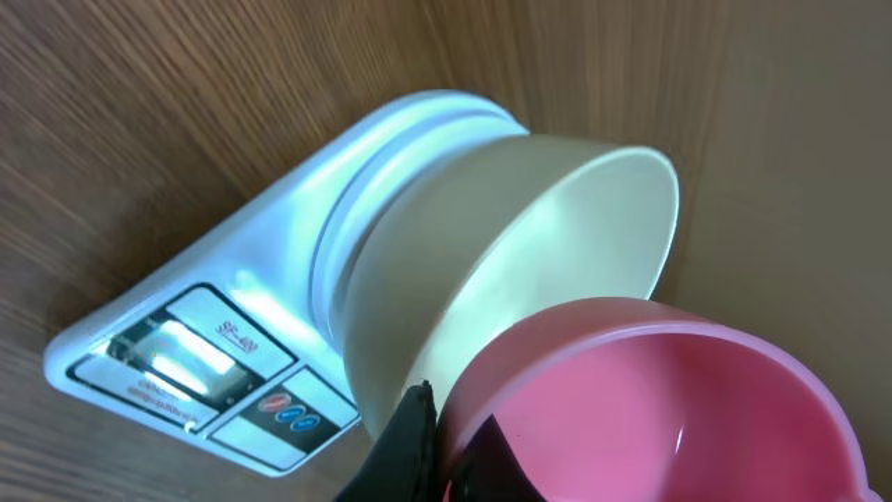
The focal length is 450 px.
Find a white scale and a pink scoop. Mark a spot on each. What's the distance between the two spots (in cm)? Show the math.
White scale: at (202, 356), depth ≈ 18.1 cm
Pink scoop: at (655, 406), depth ≈ 10.6 cm
Difference across the image ≈ 14.8 cm
Depth difference = 18.1 − 10.6 = 7.5 cm
Straight-line distance = √(difference across the image² + depth difference²) = √(14.8² + 7.5²) = 16.6 cm
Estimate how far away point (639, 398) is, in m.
0.105
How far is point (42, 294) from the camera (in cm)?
15.3
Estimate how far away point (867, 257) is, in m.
0.417
